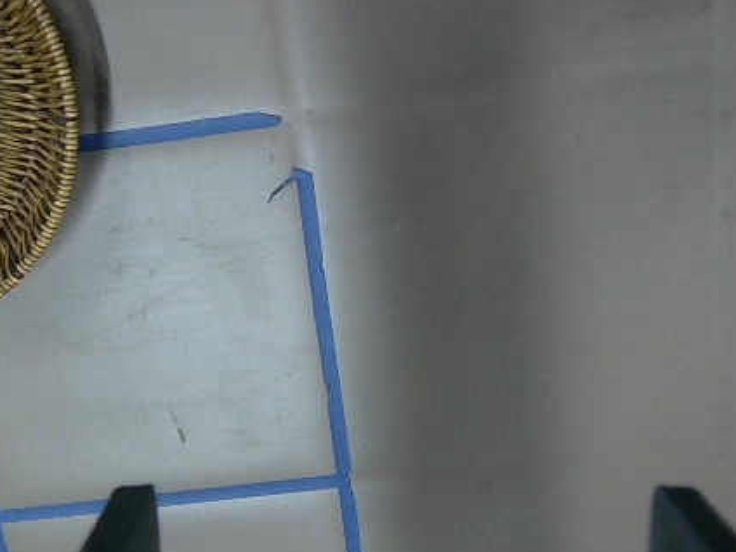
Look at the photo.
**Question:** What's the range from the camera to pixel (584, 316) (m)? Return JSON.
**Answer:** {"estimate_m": 0.501}

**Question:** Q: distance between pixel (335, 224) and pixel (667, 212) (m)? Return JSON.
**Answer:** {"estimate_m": 0.196}

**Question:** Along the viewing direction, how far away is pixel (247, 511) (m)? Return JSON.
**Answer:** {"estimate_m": 0.532}

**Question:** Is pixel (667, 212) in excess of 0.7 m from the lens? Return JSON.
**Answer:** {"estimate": false}

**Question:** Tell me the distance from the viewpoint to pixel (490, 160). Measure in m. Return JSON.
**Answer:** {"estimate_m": 0.471}

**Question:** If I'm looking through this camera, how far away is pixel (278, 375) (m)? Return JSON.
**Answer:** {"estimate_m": 0.506}

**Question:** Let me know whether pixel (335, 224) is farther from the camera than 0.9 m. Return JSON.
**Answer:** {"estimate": false}

